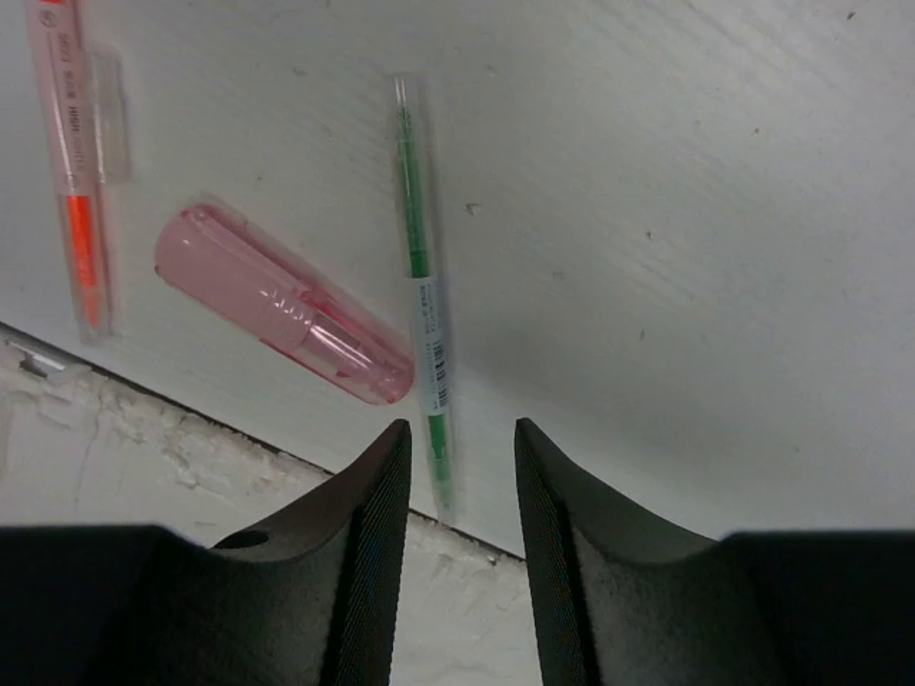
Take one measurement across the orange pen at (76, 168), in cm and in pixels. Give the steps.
Physical span ~ 1.2 cm
Endpoints: (53, 172), (96, 165)
Span in the image = sqrt((96 - 53)**2 + (172 - 165)**2) = 44 px
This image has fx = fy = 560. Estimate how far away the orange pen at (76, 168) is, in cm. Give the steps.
Distance = focal length * physical span / span in the image = 560 * 1.2 / 44 = 15.3 cm
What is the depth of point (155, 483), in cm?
21.5
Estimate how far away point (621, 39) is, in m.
0.136
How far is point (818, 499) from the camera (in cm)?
20.1
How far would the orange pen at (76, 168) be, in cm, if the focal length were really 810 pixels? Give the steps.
Distance = focal length * physical span / span in the image = 810 * 1.2 / 44 = 22.1 cm
